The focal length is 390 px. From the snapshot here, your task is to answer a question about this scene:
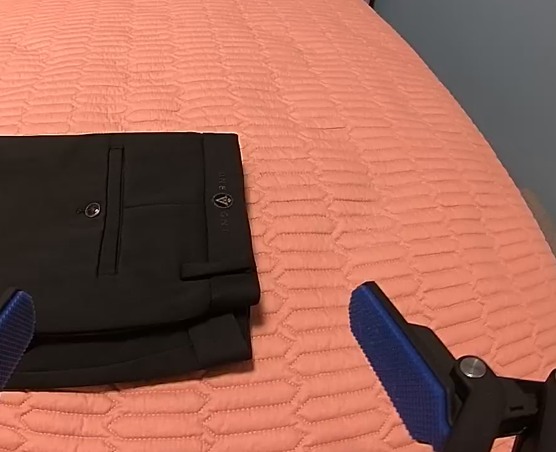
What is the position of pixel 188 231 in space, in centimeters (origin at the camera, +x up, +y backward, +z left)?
(-0.5, -29.9, 6.9)

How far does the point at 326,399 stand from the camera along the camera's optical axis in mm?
274

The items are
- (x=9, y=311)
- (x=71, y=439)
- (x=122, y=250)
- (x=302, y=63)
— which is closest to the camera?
(x=9, y=311)

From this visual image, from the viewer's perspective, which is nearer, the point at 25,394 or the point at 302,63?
the point at 25,394

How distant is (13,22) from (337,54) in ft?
1.970

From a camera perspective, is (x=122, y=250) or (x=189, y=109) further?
(x=189, y=109)

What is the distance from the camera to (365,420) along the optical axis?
0.879 ft

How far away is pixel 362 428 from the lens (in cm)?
26.3

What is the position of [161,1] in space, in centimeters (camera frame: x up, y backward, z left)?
(42.6, -62.7, 20.7)

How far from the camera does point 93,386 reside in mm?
243

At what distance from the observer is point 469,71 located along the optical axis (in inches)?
43.68

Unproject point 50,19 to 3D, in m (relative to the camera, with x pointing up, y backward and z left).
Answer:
(0.374, -0.543, 0.400)

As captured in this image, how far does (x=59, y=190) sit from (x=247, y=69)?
1.059 feet

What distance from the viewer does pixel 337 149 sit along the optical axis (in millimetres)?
441

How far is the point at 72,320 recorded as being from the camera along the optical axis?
236mm

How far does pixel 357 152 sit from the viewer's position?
17.48 inches

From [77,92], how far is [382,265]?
415mm

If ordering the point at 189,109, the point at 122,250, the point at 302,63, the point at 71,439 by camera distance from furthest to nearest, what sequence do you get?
1. the point at 302,63
2. the point at 189,109
3. the point at 122,250
4. the point at 71,439

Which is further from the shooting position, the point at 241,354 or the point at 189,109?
the point at 189,109

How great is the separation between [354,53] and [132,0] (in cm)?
43.3

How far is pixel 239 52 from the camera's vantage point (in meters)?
0.539

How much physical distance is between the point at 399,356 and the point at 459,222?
0.364 metres

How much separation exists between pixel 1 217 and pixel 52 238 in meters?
0.059
